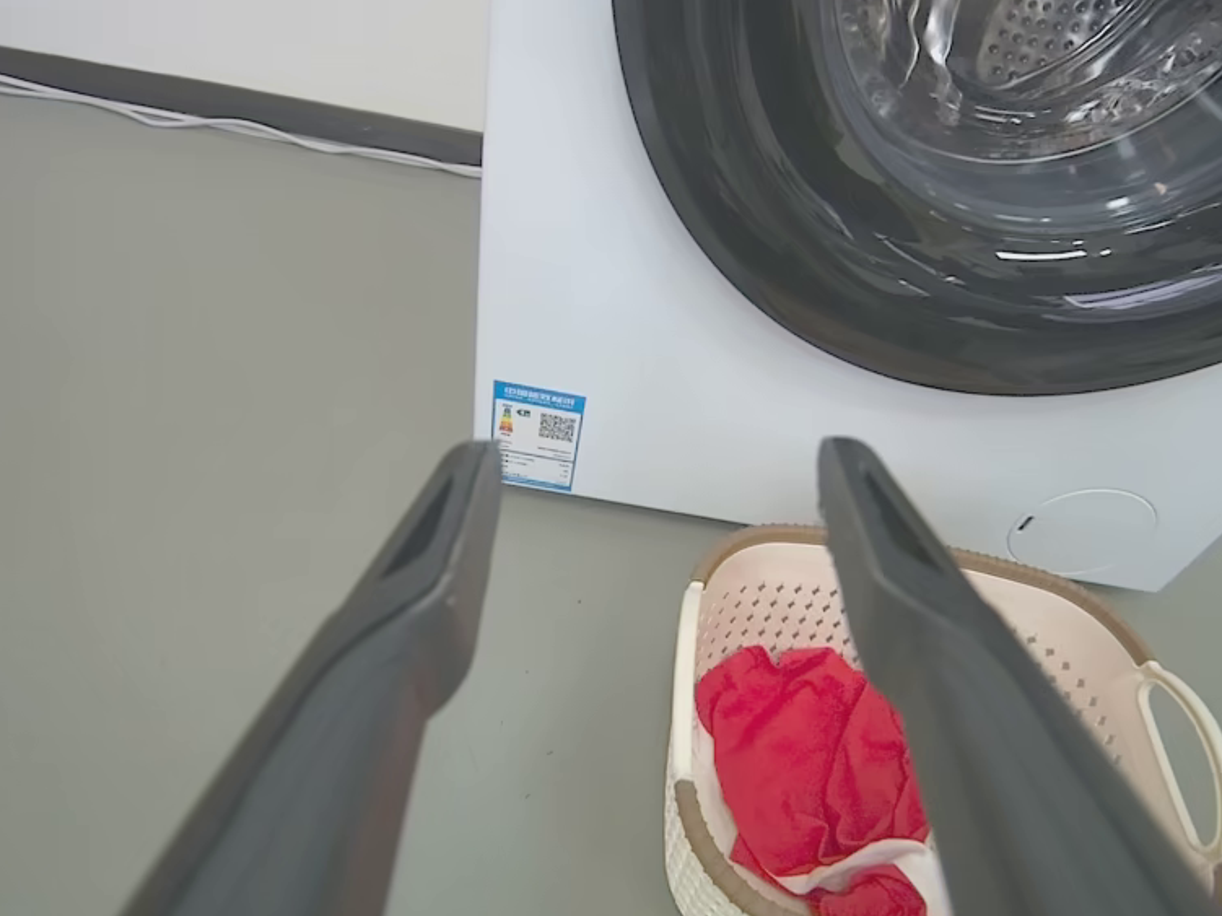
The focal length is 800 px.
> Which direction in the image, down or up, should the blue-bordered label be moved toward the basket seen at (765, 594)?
down
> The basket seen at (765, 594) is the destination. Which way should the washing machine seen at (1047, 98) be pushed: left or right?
left
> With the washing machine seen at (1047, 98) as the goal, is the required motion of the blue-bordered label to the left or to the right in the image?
right
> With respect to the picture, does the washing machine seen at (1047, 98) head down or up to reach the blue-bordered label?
down
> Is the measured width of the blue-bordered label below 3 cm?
nope
